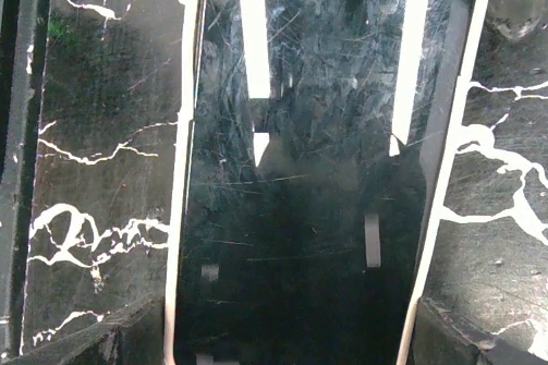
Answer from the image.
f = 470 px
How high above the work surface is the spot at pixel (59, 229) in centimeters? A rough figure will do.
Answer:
0 centimeters
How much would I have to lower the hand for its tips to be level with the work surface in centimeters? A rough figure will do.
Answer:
2 centimeters
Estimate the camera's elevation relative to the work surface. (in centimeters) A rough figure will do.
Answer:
16 centimeters
